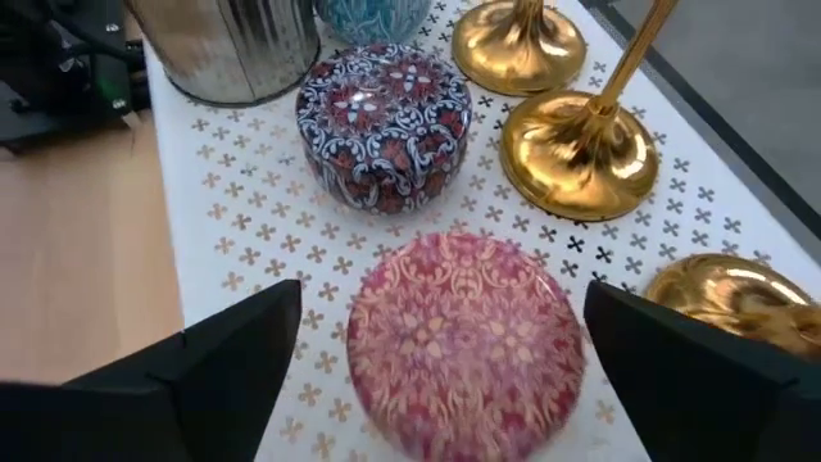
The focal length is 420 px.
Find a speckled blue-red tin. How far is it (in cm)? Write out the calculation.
Location: (384, 122)
Edges: (296, 118), (466, 137)
Apparent size = sqrt((466 - 296)^2 + (137 - 118)^2) = 171 px
Real size: about 5.8 cm
Distance from the camera = focal length * real size / apparent size = 420 * 5.8 / 171 = 14.2 cm
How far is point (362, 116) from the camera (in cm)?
13.8
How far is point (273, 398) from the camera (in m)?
0.09
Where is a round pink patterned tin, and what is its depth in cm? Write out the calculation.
Location: (468, 340)
Edges: (348, 346), (581, 346)
Apparent size = 581 - 348 = 233 px
Real size: about 5.4 cm
Distance from the camera = focal length * real size / apparent size = 420 * 5.4 / 233 = 9.7 cm
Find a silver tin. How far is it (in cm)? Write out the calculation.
Location: (237, 46)
Edges: (155, 53), (317, 53)
Apparent size = 317 - 155 = 162 px
Real size: about 6.9 cm
Distance from the camera = focal length * real size / apparent size = 420 * 6.9 / 162 = 17.9 cm
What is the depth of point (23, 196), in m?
0.34
